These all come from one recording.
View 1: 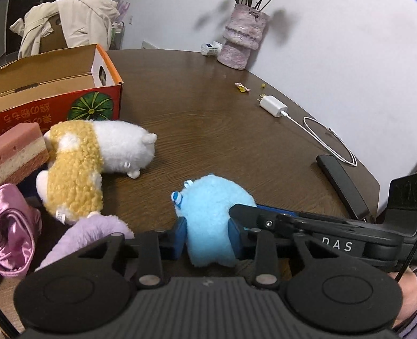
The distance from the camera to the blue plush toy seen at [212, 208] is 154 mm.
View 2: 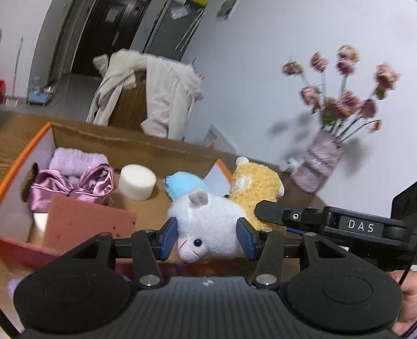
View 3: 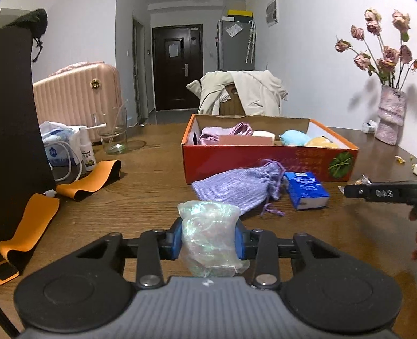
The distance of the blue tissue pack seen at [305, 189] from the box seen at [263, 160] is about 81 mm.
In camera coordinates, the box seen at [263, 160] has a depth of 305 mm.
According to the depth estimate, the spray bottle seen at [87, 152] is 363 mm from the camera.
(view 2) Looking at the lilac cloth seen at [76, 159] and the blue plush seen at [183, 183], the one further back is the blue plush.
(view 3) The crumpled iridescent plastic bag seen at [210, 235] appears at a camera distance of 125 mm.
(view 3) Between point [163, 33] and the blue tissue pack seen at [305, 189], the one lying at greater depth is point [163, 33].
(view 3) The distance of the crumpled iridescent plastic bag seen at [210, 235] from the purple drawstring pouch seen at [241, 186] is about 147 mm.
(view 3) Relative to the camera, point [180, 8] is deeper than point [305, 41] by 2181 mm.
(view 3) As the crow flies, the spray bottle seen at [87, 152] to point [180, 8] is 4814 mm.
